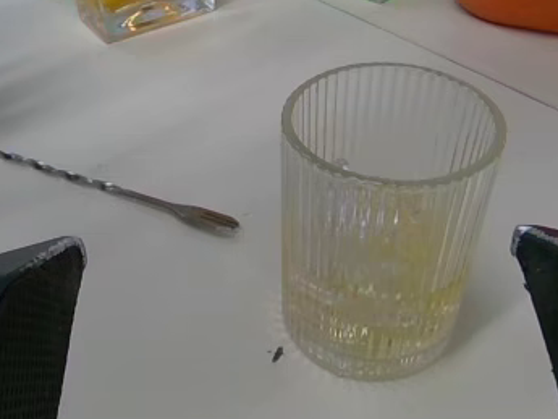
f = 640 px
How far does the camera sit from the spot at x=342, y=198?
Somewhere near 17.9 centimeters.
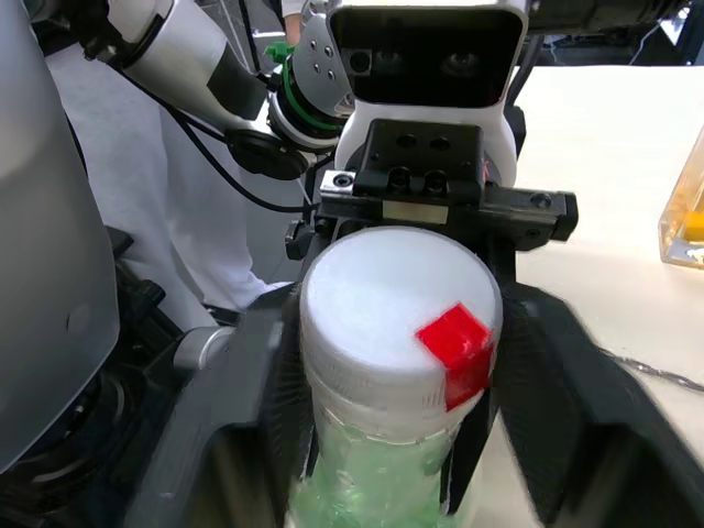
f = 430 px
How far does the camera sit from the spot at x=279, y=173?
Somewhere near 33.7 centimeters.
